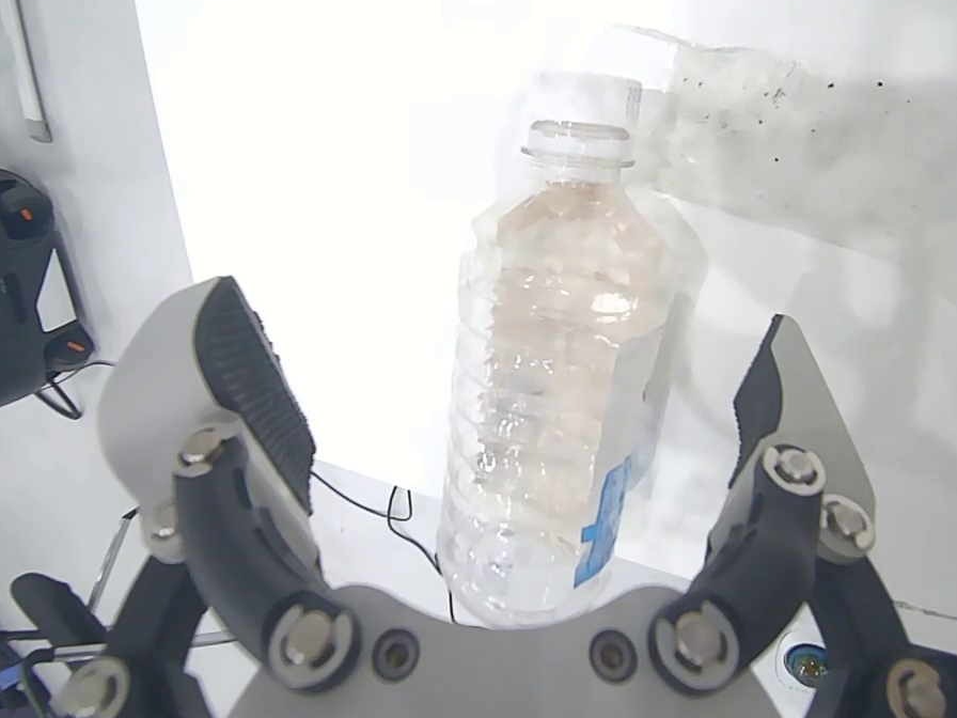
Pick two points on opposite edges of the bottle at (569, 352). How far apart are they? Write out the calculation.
True span ~ 7.2 cm
Edge pixels: (459, 341), (654, 362)
Span in the image = sqrt((654 - 459)**2 + (362 - 341)**2) = 196 px
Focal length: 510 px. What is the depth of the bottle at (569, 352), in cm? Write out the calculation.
Distance from the camera = focal length * true span / span in the image = 510 * 7.2 / 196 = 18.7 cm
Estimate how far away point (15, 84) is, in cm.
130.0
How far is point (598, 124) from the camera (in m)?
0.169
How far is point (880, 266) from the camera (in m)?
0.148
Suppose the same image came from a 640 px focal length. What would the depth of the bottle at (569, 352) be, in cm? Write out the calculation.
Distance from the camera = focal length * true span / span in the image = 640 * 7.2 / 196 = 23.5 cm
